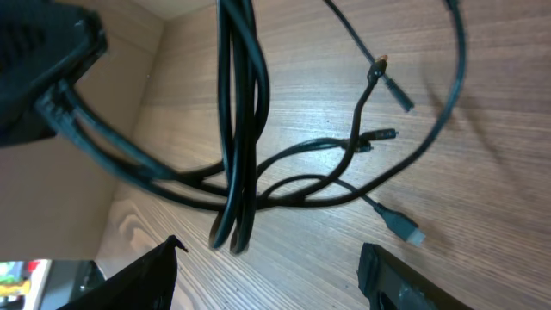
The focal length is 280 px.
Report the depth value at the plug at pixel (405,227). Its depth is about 28.8 cm.
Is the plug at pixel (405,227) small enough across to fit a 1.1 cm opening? No.
